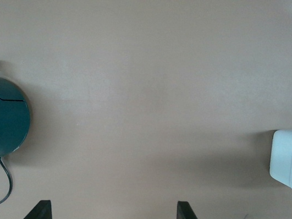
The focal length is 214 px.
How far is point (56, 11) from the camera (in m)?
0.585
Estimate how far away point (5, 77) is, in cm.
61.2
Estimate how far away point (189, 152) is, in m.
0.615
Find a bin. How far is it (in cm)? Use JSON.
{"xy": [286, 165], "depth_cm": 52.6}
